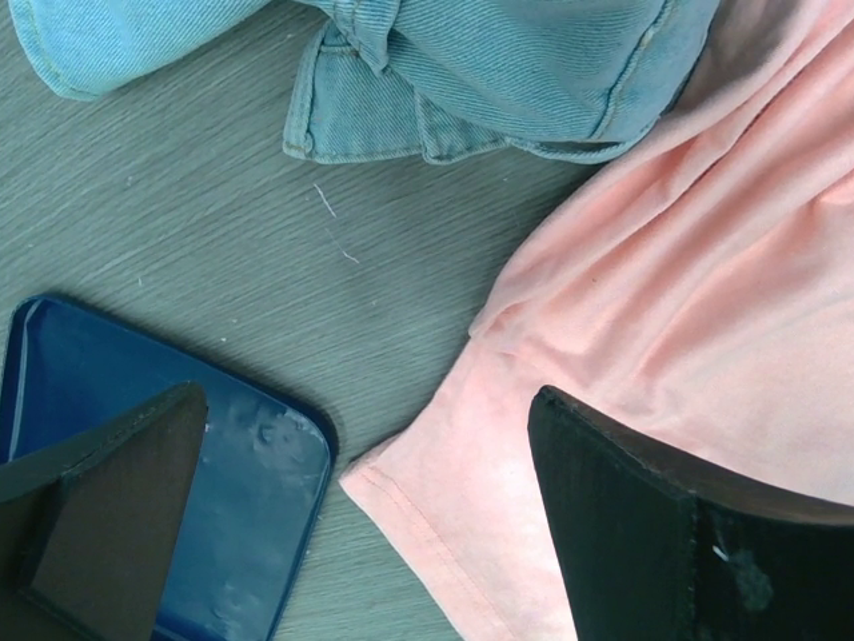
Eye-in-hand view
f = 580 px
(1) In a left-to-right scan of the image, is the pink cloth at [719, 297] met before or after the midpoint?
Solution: after
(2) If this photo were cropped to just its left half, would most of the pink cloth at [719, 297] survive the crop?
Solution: no
